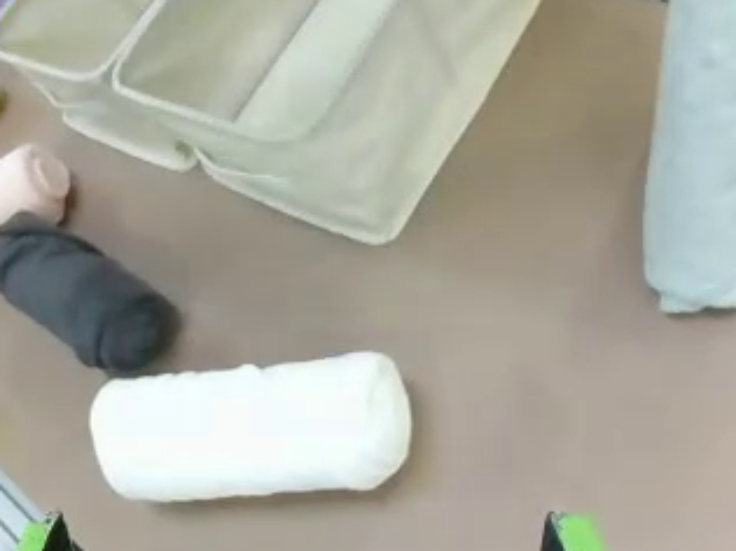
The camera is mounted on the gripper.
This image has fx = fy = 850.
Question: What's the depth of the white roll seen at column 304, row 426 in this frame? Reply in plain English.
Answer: It's 51.2 centimetres away.

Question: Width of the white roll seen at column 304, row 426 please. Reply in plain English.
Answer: 8.1 centimetres or so.

